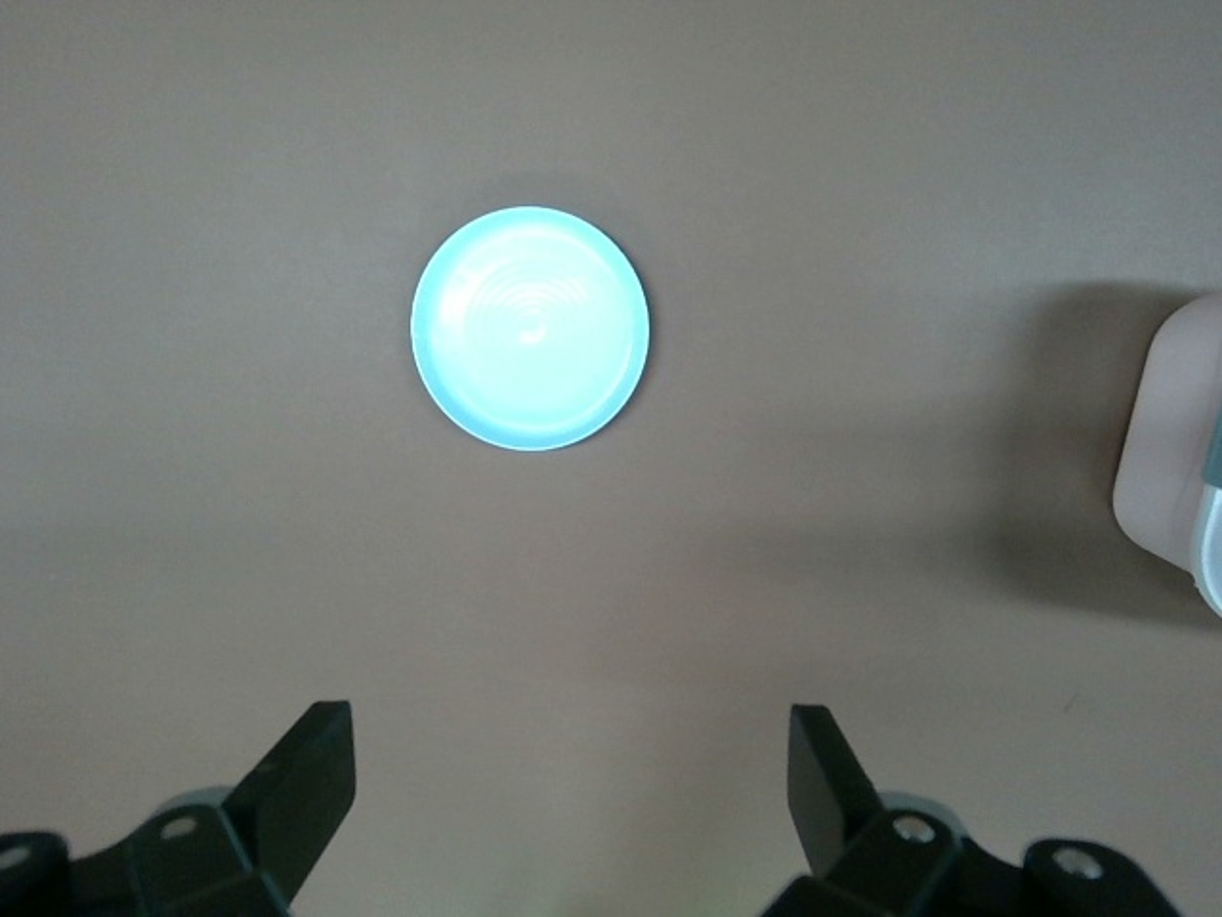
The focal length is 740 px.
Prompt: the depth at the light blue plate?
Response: The camera is 0.578 m from the light blue plate.

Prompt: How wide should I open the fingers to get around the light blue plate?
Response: Just about 0.184 m.

